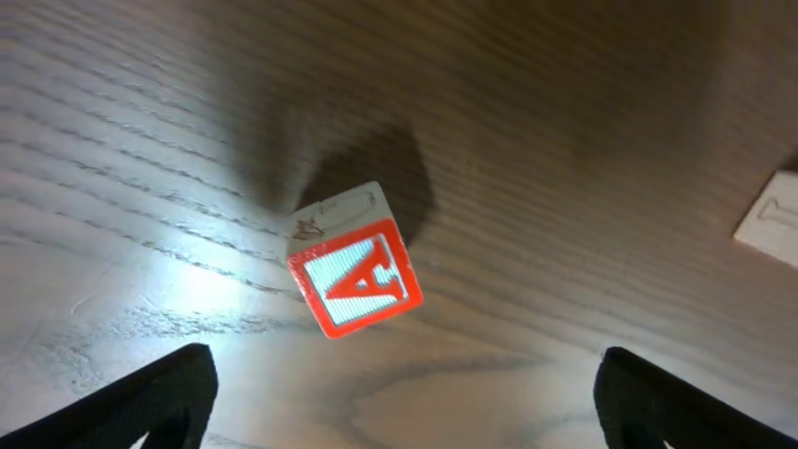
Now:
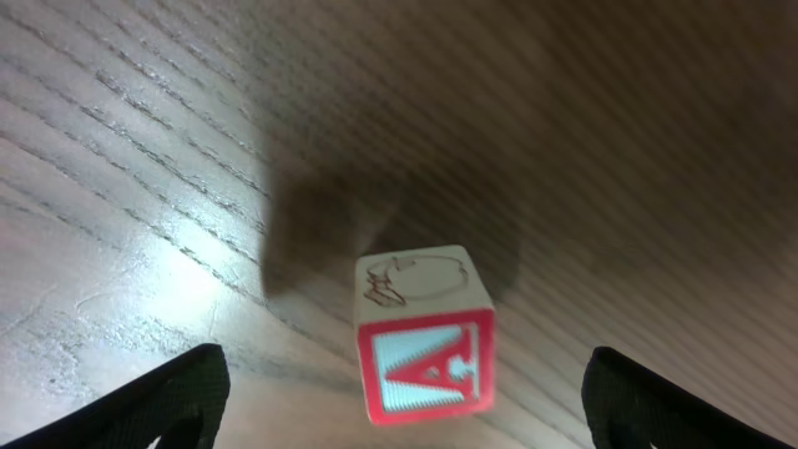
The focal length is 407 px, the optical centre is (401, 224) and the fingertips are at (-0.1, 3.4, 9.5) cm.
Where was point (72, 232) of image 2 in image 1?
[50, 251]
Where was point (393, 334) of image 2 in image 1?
[318, 260]
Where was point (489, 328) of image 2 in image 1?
[395, 235]
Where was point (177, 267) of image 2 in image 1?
[145, 259]
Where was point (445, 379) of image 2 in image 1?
[375, 287]
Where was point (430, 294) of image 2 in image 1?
[344, 222]
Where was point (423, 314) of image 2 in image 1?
[336, 237]
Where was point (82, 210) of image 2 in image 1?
[52, 230]
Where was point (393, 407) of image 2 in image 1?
[341, 320]
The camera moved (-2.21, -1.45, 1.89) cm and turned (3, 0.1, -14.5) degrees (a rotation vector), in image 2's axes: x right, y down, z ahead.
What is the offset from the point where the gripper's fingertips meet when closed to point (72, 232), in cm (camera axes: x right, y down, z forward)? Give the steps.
In image 1: (50, 251)
Lens distortion: small
Without the rotation = (50, 251) rotated by (-3, -0.1, 14.5) degrees = (51, 183)
Disparity in y = 183 - 232 = -49 px
Pixels from centre = 183 - 224 = -41 px
Depth = (focal length * move down - pixels from centre * move ahead) / disparity = (407 * (-1.45) - (-41) * 1.89) / (-49) = (-590.15 - (-77.49)) / (-49) = -512.66 / (-49) = 10.5 cm
Right of the camera = (x - centre x) * depth / focal length = (72 - 401) * 10.5 / 407 = -8.5 cm
Down from the camera = (y - centre y) * depth / focal length = (232 - 224) * 10.5 / 407 = 0.2 cm
Offset = (right, down, depth) - fingertips = (-8.5, 0.2, 10.5) - (-0.1, 3.4, 9.5) = (-8.4, -3.2, 1.0) cm
Between the fingers? no
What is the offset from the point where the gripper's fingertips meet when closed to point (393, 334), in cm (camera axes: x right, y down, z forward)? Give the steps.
In image 1: (318, 260)
Lens distortion: small
Without the rotation = (318, 260) rotated by (-3, -0.1, 14.5) degrees = (308, 259)
Disparity in x = 308 - 393 = -85 px
Pixels from centre = 308 - 401 = -93 px
Depth = (focal length * move right - pixels from centre * move ahead) / disparity = (407 * (-2.21) - (-93) * 1.89) / (-85) = (-899.47 - (-175.77)) / (-85) = -723.7 / (-85) = 8.5 cm
Right of the camera = (x - centre x) * depth / focal length = (393 - 401) * 8.5 / 407 = -0.2 cm
Down from the camera = (y - centre y) * depth / focal length = (334 - 224) * 8.5 / 407 = 2.3 cm
Offset = (right, down, depth) - fingertips = (-0.2, 2.3, 8.5) - (-0.1, 3.4, 9.5) = (-0.1, -1.1, -1.0) cm
Between the fingers? maybe
